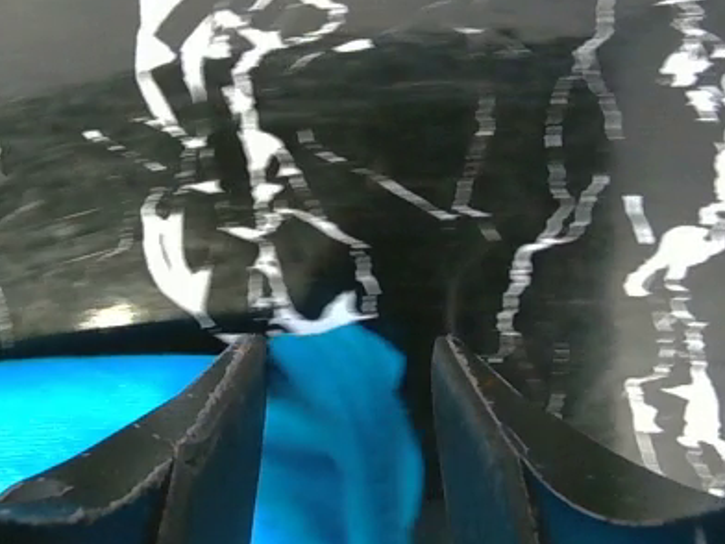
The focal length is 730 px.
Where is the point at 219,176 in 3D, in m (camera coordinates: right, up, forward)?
(-0.033, 0.022, 0.166)

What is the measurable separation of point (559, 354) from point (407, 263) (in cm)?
4.1

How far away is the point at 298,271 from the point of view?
169 mm

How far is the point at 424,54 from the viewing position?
0.158m

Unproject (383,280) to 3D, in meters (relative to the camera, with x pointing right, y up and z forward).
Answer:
(0.005, -0.002, 0.168)

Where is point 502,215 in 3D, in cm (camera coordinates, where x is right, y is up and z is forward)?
(3.1, 1.3, 16.4)

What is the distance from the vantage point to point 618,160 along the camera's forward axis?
0.524 feet

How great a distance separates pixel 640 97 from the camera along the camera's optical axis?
0.157 meters

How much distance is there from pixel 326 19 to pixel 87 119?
59 mm

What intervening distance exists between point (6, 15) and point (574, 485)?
157 mm

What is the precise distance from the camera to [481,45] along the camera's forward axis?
6.18 inches

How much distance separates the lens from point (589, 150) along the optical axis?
0.524 ft

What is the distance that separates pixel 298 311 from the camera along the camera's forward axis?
171 mm

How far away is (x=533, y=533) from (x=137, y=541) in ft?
0.123

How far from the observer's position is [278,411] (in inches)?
6.69

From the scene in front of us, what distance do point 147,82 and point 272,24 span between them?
32mm

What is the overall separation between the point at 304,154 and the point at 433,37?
3.8cm

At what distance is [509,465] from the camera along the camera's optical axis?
0.279 ft
